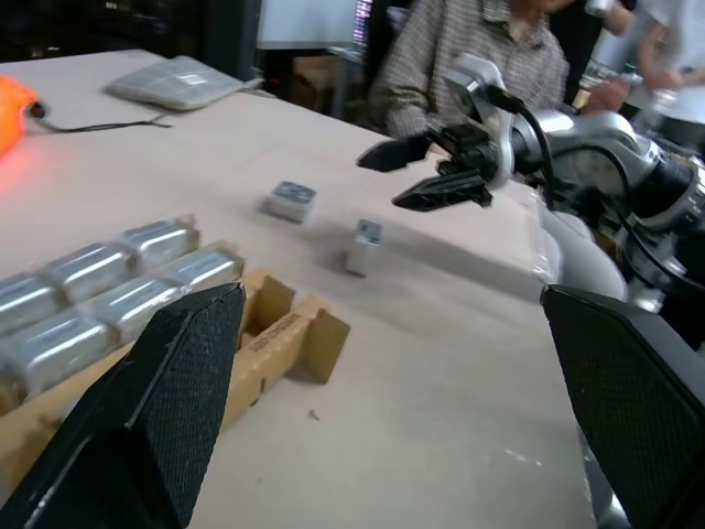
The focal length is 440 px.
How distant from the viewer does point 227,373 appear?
0.299ft

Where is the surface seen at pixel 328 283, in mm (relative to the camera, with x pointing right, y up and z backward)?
(-23, -13, -376)

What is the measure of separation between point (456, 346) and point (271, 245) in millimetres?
185

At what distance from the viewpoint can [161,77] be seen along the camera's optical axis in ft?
2.04

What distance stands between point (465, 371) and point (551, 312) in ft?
0.81

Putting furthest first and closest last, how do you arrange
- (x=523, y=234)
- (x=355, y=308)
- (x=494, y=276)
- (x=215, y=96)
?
(x=215, y=96)
(x=523, y=234)
(x=494, y=276)
(x=355, y=308)

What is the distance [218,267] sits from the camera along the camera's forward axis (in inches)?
11.16

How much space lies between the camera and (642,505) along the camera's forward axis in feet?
0.22

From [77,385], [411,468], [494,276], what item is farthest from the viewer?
[494,276]

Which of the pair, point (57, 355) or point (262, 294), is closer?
point (57, 355)

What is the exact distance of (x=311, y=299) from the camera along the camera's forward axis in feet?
0.96

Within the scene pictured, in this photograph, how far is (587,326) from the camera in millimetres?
84

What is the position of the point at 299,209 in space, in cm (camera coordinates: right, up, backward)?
(-5.6, 5.9, -44.1)

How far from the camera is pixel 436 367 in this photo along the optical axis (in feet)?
1.07

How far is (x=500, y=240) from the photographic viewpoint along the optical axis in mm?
533

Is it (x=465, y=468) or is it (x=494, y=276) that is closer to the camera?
(x=465, y=468)

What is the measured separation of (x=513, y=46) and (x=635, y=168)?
67.9 centimetres

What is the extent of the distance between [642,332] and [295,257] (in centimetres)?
34.1

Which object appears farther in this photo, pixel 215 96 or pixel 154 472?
pixel 215 96

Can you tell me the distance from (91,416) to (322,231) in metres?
0.39

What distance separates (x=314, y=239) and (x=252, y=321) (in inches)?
5.66

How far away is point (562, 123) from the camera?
379 millimetres

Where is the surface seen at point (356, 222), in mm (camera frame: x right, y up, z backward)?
(1, 50, -475)
